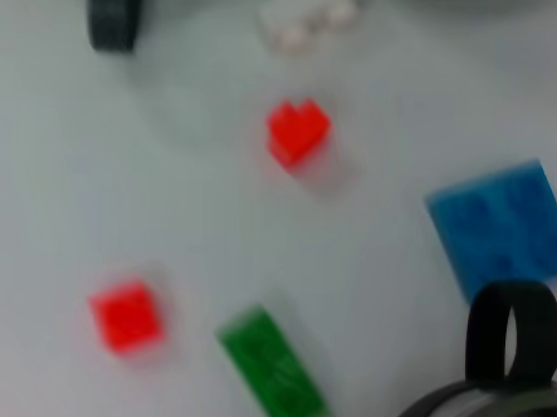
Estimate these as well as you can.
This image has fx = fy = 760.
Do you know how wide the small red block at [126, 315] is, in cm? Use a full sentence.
Edge to edge, the small red block at [126, 315] spans 1.9 cm.

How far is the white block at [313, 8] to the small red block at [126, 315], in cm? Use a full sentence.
A straight line from the white block at [313, 8] to the small red block at [126, 315] would be 10.9 cm long.

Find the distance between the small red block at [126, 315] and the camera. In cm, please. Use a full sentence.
The range from the camera to the small red block at [126, 315] is 21.9 cm.

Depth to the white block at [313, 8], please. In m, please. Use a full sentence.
The distance from the camera to the white block at [313, 8] is 0.235 m.

